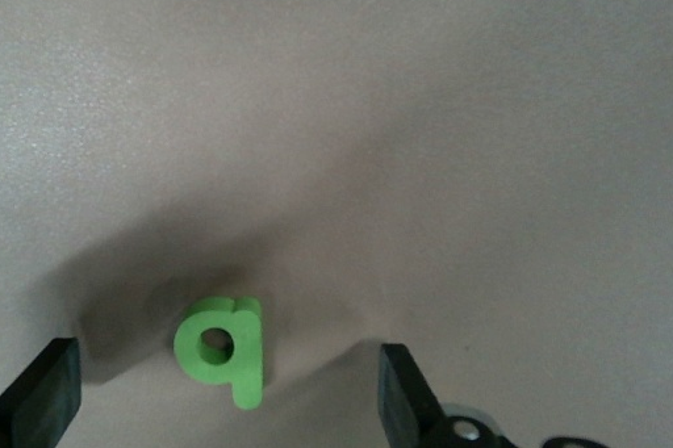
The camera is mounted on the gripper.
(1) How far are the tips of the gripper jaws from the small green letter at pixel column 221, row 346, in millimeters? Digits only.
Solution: 21
